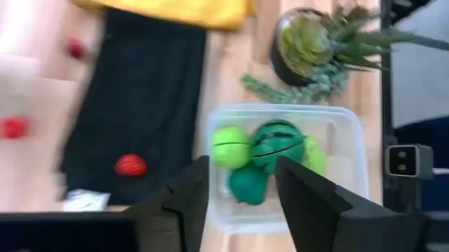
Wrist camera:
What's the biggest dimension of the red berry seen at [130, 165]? Approx. 36 mm.
